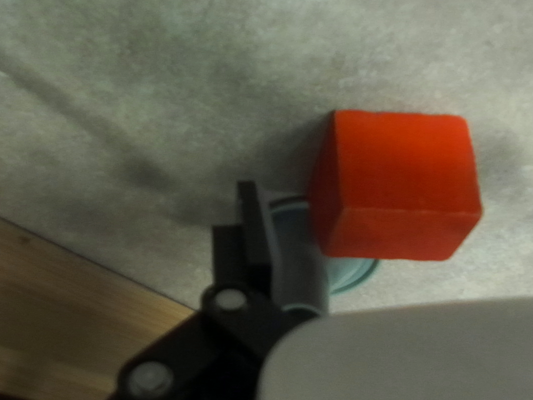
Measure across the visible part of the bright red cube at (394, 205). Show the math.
Real span ≈ 4.3 cm
Endpoints: (392, 258), (398, 113)
Apparent span = √((398 - 392)² + (258 - 113)²) = 145 px
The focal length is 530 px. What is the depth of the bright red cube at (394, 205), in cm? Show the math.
Depth = focal length × real span / apparent span = 530 × 4.3 / 145 = 15.7 cm
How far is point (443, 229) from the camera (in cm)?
14.7
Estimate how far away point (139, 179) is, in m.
0.18
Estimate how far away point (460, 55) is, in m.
0.14
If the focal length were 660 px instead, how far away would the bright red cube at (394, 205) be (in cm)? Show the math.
Depth = focal length × real span / apparent span = 660 × 4.3 / 145 = 19.6 cm
